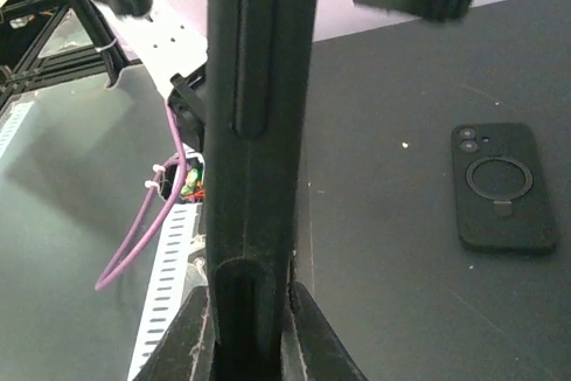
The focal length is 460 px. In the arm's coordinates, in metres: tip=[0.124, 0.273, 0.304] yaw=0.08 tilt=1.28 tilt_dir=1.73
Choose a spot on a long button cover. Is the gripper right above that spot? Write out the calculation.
Long button cover: pixel (257, 102)
Going straight down, the gripper lands at: (247, 309)
Offset right in the image ≈ 0.015 m
Offset up in the image ≈ 0.002 m
Image right, in the arm's axes = (cos(yaw), sin(yaw)) = (cos(0.08), sin(0.08)) = (0.997, 0.080)
Image up, in the arm's axes = (-sin(yaw), cos(yaw)) = (-0.080, 0.997)
Move = offset right · image right + offset up · image up = 0.015 · (0.997, 0.080) + 0.002 · (-0.080, 0.997) = (0.015, 0.003) m
New position = tip + move = (0.124, 0.273) + (0.015, 0.003) = (0.139, 0.276) m
Distance to move = √(0.015² + 0.003²) = 0.015 m
Lined up (within 0.02 m)? 0.015 < 0.02, so yes
